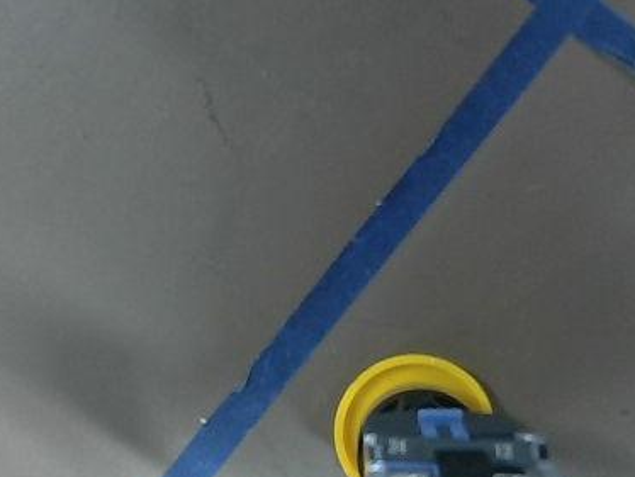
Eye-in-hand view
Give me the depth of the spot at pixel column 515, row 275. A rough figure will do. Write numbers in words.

nineteen centimetres

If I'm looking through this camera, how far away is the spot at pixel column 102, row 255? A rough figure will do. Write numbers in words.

nineteen centimetres

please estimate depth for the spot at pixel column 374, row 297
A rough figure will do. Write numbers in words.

nineteen centimetres

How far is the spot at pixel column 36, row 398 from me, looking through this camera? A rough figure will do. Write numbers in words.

nineteen centimetres

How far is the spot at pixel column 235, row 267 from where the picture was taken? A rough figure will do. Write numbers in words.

nineteen centimetres

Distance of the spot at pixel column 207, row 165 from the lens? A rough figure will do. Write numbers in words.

nineteen centimetres

